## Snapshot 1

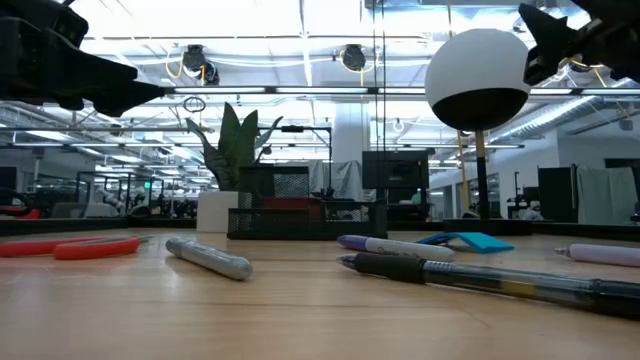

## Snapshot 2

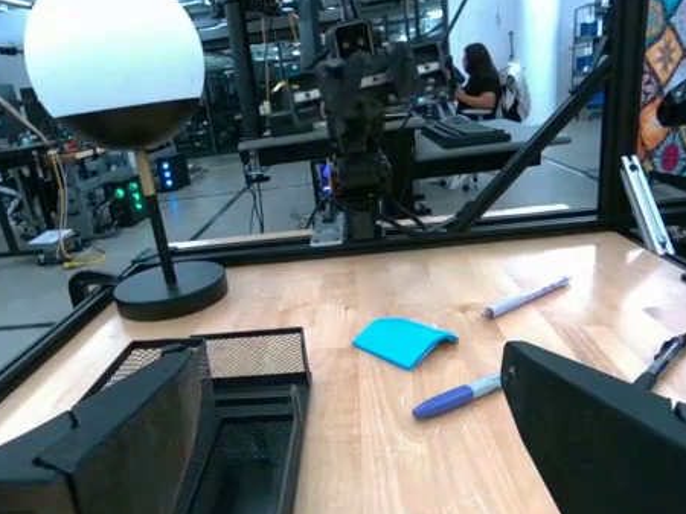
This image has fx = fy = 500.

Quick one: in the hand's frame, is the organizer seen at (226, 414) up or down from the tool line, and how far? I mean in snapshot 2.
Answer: down by 19.0 centimetres
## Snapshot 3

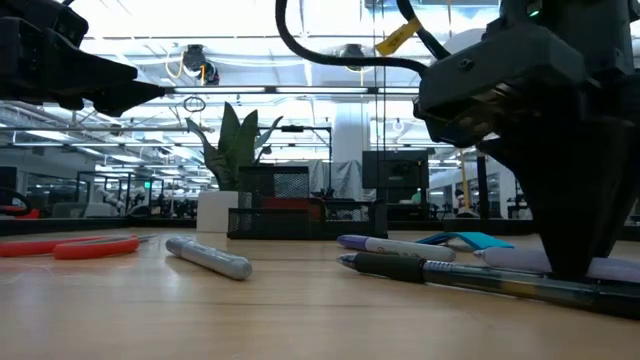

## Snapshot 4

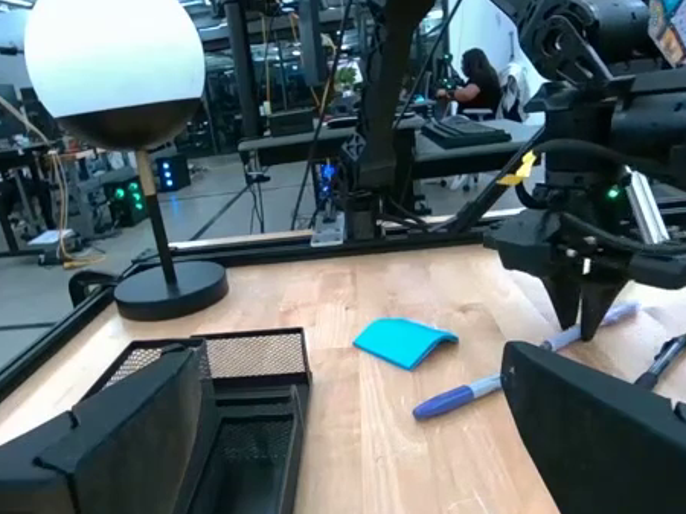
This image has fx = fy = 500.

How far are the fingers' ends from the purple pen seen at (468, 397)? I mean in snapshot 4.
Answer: 30.8 centimetres
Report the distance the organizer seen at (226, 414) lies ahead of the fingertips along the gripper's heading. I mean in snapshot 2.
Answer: 24.2 centimetres
